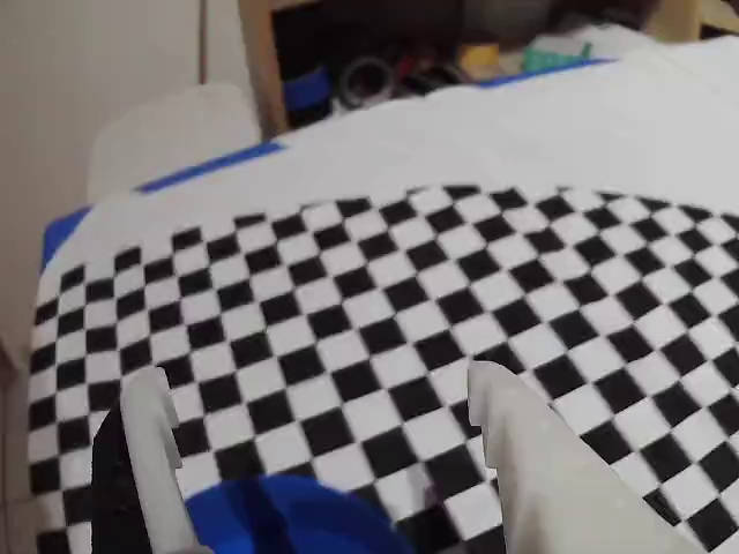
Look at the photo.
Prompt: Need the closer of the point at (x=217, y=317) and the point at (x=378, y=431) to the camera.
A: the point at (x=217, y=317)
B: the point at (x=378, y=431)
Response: B: the point at (x=378, y=431)

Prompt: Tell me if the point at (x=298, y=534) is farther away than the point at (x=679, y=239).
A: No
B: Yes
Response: A: No

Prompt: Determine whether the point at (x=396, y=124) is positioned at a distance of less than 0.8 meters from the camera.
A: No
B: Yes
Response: B: Yes

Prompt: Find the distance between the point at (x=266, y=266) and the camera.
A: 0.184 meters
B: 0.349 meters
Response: B: 0.349 meters

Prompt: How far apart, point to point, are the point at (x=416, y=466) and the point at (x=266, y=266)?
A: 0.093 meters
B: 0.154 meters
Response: B: 0.154 meters

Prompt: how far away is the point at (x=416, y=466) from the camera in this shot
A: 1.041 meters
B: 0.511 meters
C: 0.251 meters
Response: C: 0.251 meters

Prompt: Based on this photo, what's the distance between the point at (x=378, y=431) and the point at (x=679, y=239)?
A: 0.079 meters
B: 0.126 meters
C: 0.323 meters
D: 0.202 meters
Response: D: 0.202 meters

